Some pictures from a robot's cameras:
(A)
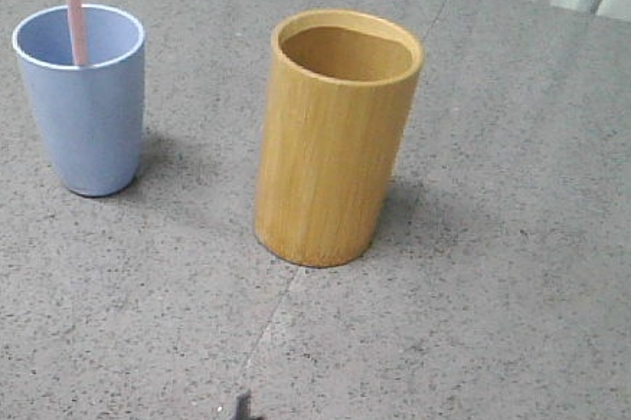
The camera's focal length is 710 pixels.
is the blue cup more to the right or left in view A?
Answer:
left
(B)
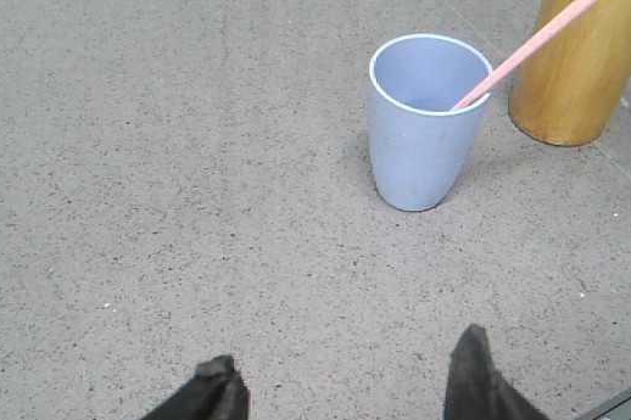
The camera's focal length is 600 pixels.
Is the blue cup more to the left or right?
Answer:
right
